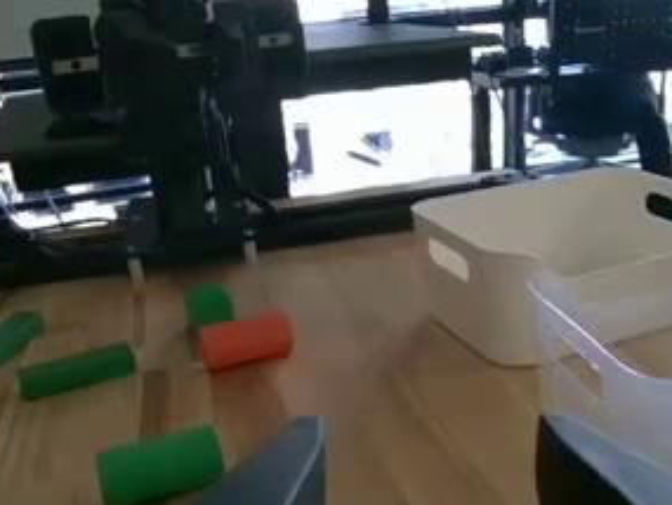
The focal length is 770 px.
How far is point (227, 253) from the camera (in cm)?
74.3
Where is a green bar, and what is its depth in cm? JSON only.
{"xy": [1, 345], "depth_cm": 56.0}
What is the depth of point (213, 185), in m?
0.75
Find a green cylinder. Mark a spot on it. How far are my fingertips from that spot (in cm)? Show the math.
Where the fingertips would meet: at (440, 444), depth ≈ 10.9 cm
Green cylinder: at (156, 468), depth ≈ 38.6 cm
Forward = object depth − fingertip depth = 38.6 − 10.9 = 27.7 cm
Right of the fingertips ≈ -11.6 cm
Down from the fingertips ≈ 5.9 cm
Distance = √(forward² + right² + down²) = √(27.7² + (-11.6)² + 5.9²) = 30.6 cm
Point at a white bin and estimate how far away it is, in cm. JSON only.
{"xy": [567, 225], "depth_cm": 65.2}
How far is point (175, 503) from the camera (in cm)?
39.1
